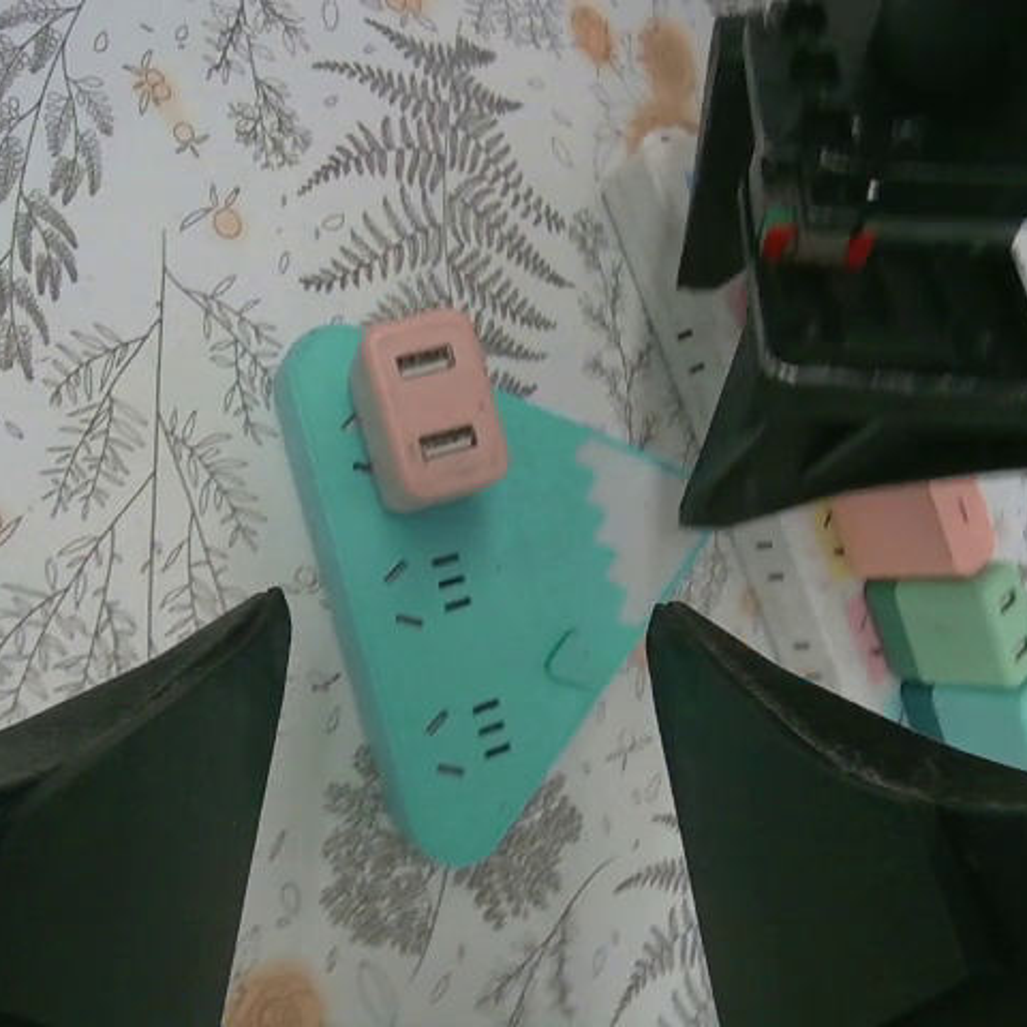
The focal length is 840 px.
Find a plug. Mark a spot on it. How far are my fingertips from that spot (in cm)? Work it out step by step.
Where the fingertips would meet: at (467, 618), depth ≈ 14.9 cm
Plug: at (422, 396), depth ≈ 18.2 cm
Ahead = object depth - fingertip depth = 18.2 - 14.9 = 3.3 cm
Right of the fingertips ≈ -1.0 cm
Down from the fingertips ≈ -4.4 cm
Distance = sqrt(ahead^2 + right^2 + down^2) = sqrt(3.3^2 + (-1.0)^2 + (-4.4)^2) = 5.6 cm
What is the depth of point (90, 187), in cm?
22.8
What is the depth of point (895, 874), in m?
0.06
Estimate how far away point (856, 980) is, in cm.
7.1
